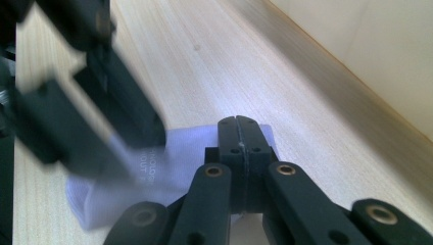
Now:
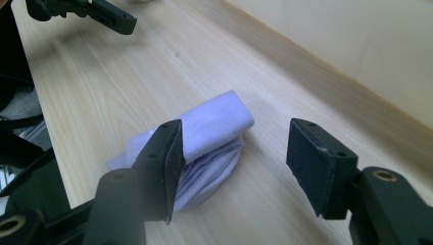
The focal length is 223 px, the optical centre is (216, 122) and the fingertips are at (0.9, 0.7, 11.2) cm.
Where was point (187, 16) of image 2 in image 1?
[217, 6]
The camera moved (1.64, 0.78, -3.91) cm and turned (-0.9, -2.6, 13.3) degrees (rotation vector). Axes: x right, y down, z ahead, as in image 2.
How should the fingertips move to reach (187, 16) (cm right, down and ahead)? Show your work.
In image 1: (217, 6)
Lens distortion: small
Without the rotation = (217, 6) rotated by (0.9, 2.6, -13.3) degrees = (200, 3)
Shift in x = 200 - 187 = 13 px
Pixels from centre = 200 - 216 = -16 px
Depth = (focal length * move right - pixels from centre * move ahead) / shift = (223 * 1.64 - (-16) * (-3.91)) / 13 = (365.72 - 62.56) / 13 = 303.16 / 13 = 23.3 cm
Right of the camera = (x - centre x) * depth / focal length = (187 - 216) * 23.3 / 223 = -3.0 cm
Down from the camera = (y - centre y) * depth / focal length = (16 - 122) * 23.3 / 223 = -11.1 cm
From the fingertips = (right, down, depth) - fingertips = (-3.0, -11.1, 23.3) - (0.9, 0.7, 11.2) = (-3.9, -11.8, 12.1) cm
Is that point where the fingertips would close? no
